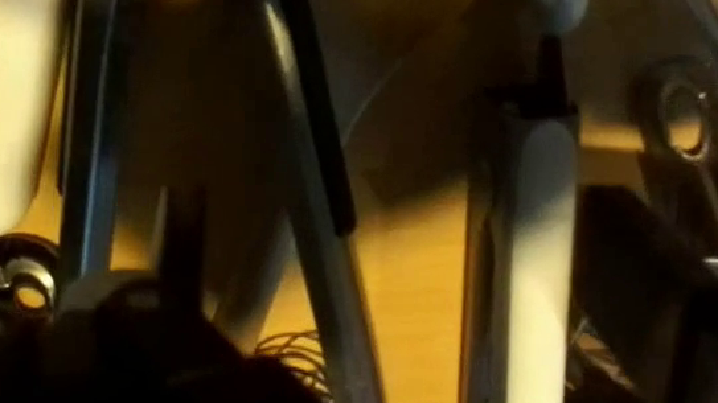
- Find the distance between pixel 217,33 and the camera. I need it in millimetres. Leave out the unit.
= 225
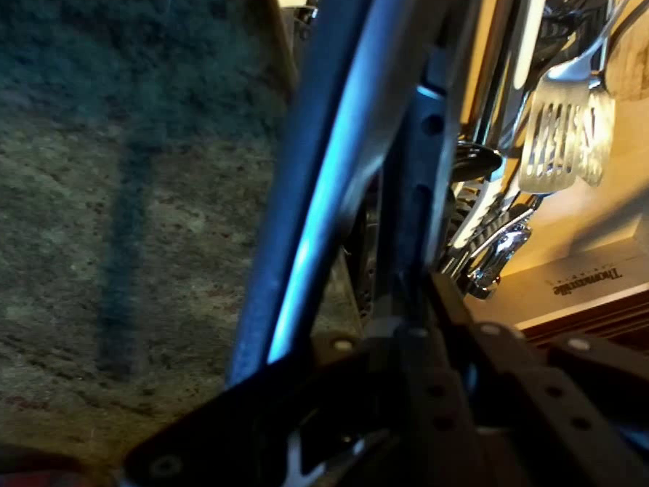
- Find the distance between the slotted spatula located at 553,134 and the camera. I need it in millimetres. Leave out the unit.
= 462
